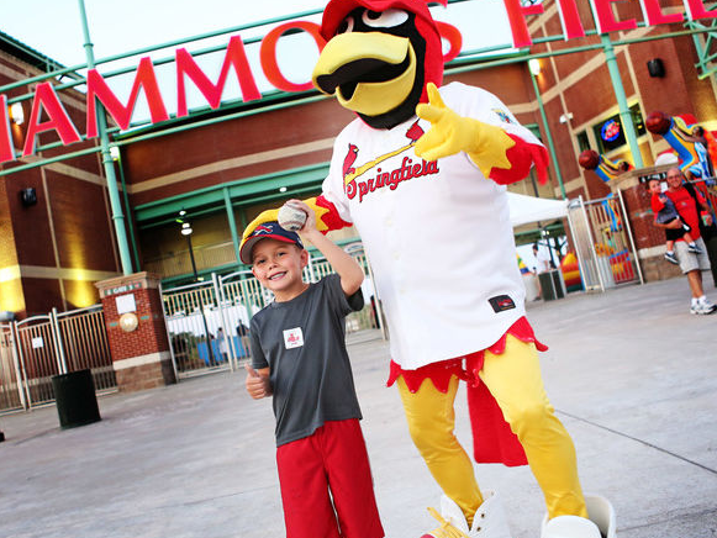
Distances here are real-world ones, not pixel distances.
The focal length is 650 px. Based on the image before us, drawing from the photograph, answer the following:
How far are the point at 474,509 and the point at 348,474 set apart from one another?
0.54m

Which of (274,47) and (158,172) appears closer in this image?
(274,47)

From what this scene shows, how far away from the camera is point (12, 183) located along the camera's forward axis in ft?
60.8

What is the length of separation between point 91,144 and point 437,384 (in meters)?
23.9

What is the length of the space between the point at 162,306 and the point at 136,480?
1003 cm

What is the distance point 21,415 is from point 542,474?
14.5m

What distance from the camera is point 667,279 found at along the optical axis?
1381 centimetres

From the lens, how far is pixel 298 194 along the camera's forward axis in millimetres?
25473

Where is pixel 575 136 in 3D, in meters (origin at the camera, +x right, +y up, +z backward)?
(8.70, 5.36, -26.58)

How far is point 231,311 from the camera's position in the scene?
14.8m

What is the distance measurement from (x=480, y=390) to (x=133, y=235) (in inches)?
953

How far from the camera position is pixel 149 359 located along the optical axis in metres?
13.5

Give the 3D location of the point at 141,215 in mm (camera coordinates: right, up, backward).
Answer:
(-8454, 2086, -24597)

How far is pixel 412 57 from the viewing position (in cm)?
224

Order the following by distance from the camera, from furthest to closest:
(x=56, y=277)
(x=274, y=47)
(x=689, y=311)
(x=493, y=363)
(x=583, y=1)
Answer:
1. (x=583, y=1)
2. (x=56, y=277)
3. (x=274, y=47)
4. (x=689, y=311)
5. (x=493, y=363)

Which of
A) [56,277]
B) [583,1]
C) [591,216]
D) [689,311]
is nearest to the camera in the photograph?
[689,311]

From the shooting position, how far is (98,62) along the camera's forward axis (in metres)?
12.9

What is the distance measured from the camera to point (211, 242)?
26681mm

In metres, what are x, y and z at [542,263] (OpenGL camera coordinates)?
(6.29, 0.21, -22.82)

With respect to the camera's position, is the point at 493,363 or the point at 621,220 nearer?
the point at 493,363

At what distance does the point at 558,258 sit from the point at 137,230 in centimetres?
1627

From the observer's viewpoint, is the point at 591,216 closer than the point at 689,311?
No

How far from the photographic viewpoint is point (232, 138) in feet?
82.0
